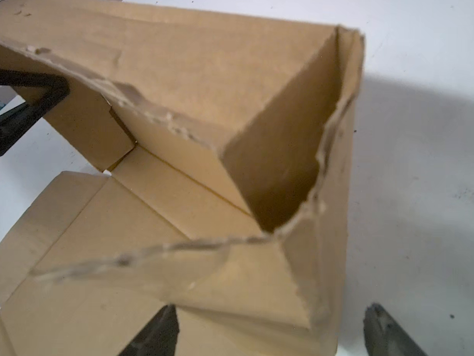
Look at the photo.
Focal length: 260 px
How far are the tips of the gripper jaws from the box at pixel (x=207, y=105), in meters? No need to be exact.
0.07 meters
